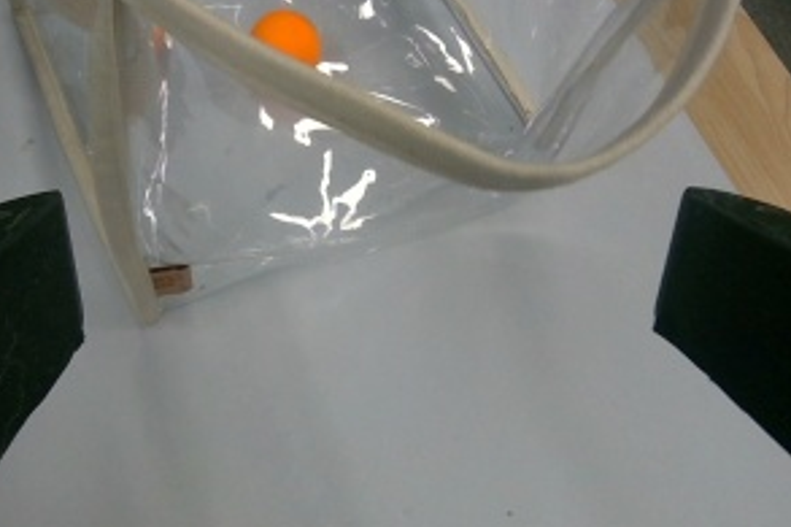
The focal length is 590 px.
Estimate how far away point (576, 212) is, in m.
0.33
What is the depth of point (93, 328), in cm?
29.4
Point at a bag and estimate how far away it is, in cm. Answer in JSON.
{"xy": [282, 136], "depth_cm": 32.9}
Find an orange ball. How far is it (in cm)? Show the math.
Location: (284, 28)
Edge pixels: (262, 17), (320, 46)
Apparent span = sqrt((320 - 262)^2 + (46 - 17)^2) = 65 px
Physical span ≈ 3.6 cm
Depth = focal length * physical span / apparent span = 590 * 3.6 / 65 = 32.7 cm
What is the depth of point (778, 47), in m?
1.14
